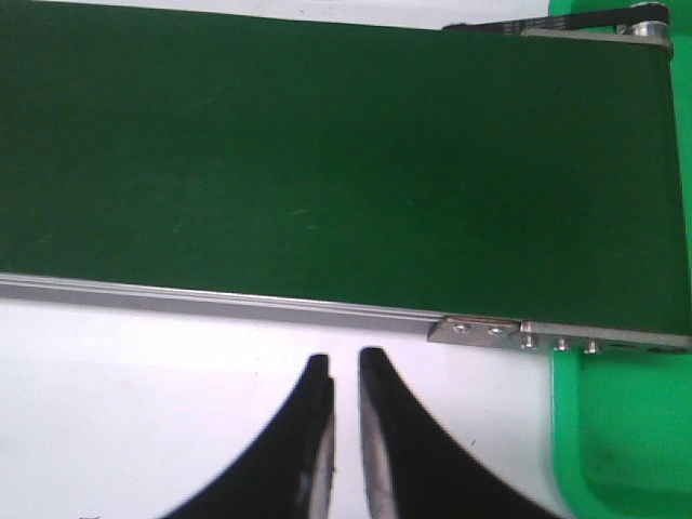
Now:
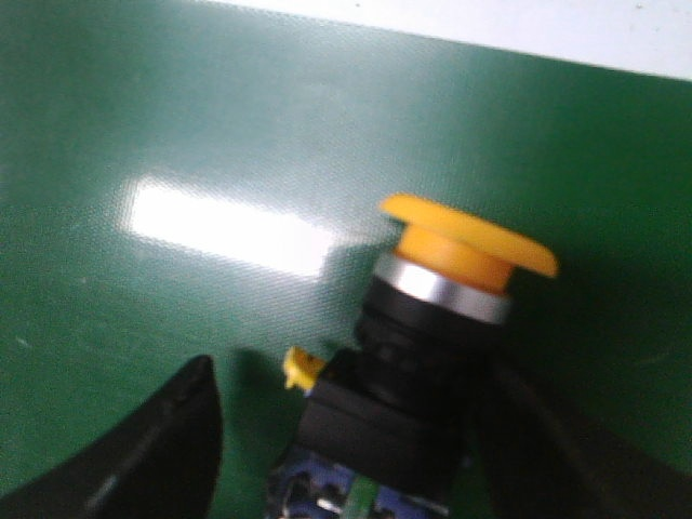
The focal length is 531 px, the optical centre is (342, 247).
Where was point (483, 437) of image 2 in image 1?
on the gripper
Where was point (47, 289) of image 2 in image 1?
out of view
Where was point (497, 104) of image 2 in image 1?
[214, 35]
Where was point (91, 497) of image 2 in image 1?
on the gripper
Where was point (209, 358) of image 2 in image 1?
on the gripper
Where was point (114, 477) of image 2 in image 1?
on the gripper
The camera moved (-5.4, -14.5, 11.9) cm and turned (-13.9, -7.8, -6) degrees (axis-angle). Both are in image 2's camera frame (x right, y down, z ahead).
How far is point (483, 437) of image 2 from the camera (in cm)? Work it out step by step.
Same point in image 1: it moves with the camera, so can't triangulate
Estimated depth ≈ 11.1 cm
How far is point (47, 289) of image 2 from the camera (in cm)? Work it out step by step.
Same point in image 1: out of view, so can't triangulate
Estimated depth ≈ 14.4 cm
